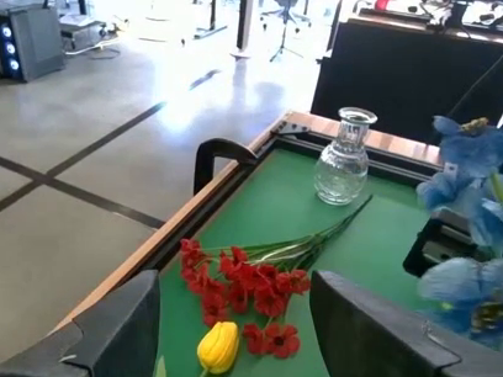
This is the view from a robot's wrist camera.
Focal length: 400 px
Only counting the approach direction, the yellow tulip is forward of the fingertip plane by 21 cm.
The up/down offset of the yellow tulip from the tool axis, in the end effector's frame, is 18 cm down.
